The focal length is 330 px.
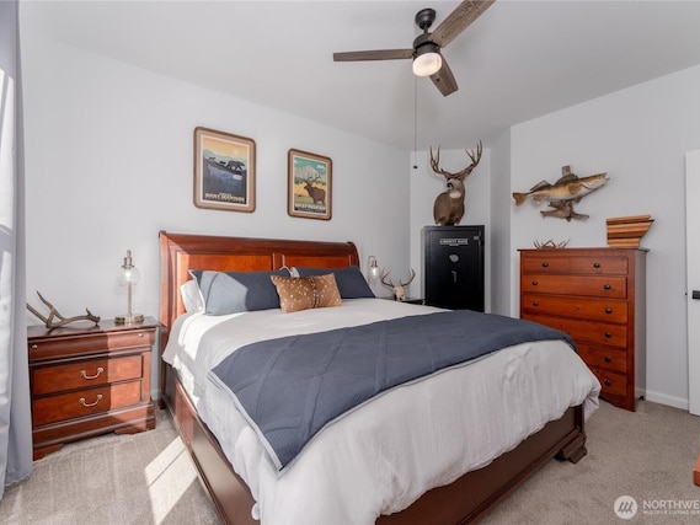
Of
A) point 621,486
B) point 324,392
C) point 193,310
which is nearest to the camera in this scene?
point 324,392

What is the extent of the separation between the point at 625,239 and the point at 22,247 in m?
4.44

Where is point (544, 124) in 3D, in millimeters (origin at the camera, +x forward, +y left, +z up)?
(3752, -2131, 1522)

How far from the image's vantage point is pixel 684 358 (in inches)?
115

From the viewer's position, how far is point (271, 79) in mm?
2863

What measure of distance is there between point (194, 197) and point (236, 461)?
96.1 inches

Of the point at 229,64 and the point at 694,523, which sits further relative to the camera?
the point at 229,64

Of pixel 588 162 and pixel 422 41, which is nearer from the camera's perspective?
pixel 422 41

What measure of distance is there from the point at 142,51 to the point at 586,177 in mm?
4121

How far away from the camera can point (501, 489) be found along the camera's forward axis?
5.16 feet

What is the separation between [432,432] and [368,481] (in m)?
0.33

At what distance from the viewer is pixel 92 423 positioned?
2022 millimetres

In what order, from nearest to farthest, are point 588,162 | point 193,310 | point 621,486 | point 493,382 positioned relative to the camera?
point 493,382 → point 621,486 → point 193,310 → point 588,162

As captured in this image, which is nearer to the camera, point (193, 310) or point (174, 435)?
point (174, 435)

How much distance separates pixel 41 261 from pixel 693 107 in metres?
5.25

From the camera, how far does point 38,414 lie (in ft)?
6.13

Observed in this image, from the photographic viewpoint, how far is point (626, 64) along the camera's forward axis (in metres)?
2.82

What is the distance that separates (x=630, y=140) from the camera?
321cm

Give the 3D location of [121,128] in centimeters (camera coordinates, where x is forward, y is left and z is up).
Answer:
(255, 185, 108)

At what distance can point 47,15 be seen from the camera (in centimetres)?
206

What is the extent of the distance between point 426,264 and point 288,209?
2.05 meters

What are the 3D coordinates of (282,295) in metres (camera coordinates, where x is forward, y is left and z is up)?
(2.51, 0.53, -0.26)

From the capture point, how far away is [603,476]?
1.89 metres
